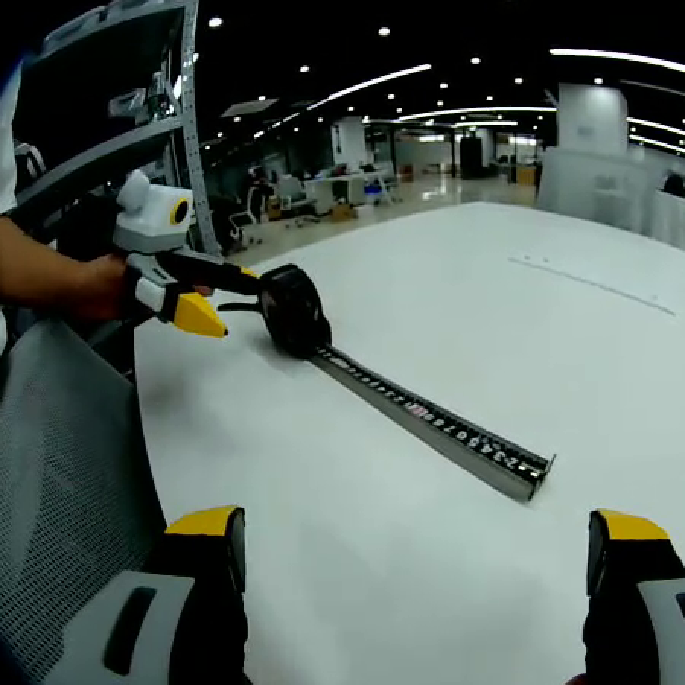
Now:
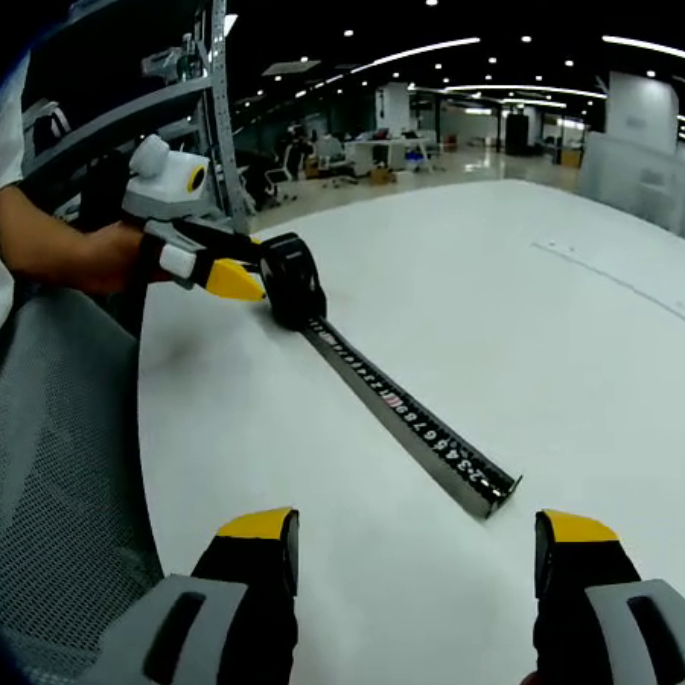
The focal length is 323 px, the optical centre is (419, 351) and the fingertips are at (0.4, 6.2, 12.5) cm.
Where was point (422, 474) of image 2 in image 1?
[457, 470]
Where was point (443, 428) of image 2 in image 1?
[473, 427]
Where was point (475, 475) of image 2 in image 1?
[512, 463]
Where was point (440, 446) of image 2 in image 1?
[473, 444]
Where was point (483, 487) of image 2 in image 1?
[521, 472]
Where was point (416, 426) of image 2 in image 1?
[446, 430]
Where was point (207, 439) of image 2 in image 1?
[227, 467]
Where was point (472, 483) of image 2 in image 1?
[511, 470]
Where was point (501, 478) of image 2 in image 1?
[536, 461]
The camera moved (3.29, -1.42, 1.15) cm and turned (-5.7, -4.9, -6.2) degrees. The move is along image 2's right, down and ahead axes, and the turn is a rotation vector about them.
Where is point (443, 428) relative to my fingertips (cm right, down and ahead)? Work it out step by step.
Same point in image 1: (473, 427)
Lens distortion: small
Without the rotation = (473, 427) rotated by (5.7, 4.9, 6.2) degrees = (494, 402)
Disparity in x = 494 - 443 = 51 px
Pixels from centre = 494 - 419 = 75 px
Depth = (focal length · move right - pixels from centre · move ahead) / disparity = (323 · 3.29 - 75 · 1.15) / 51 = (1062.67 - 86.25) / 51 = 976.42 / 51 = 19.1 cm
Right of the camera = (x - centre x) · depth / focal length = (443 - 419) · 19.1 / 323 = 1.4 cm
Down from the camera = (y - centre y) · depth / focal length = (428 - 351) · 19.1 / 323 = 4.6 cm
From the fingertips = (right, down, depth) - fingertips = (1.4, 4.6, 19.1) - (0.4, 6.2, 12.5) = (1.0, -1.6, 6.6) cm
Between the fingers? no
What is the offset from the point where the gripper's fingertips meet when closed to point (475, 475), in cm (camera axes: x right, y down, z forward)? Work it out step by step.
Same point in image 1: (512, 463)
Lens distortion: small
Without the rotation = (512, 463) rotated by (5.7, 4.9, 6.2) degrees = (528, 441)
Disparity in x = 528 - 475 = 53 px
Pixels from centre = 528 - 419 = 109 px
Depth = (focal length · move right - pixels from centre · move ahead) / disparity = (323 · 3.29 - 109 · 1.15) / 53 = (1062.67 - 125.35) / 53 = 937.32 / 53 = 17.7 cm
Right of the camera ≈ 3.3 cm
Down from the camera ≈ 7.2 cm
From the fingertips = (right, down, depth) - fingertips = (3.3, 7.2, 17.7) - (0.4, 6.2, 12.5) = (2.9, 1.0, 5.2) cm
Between the fingers? no
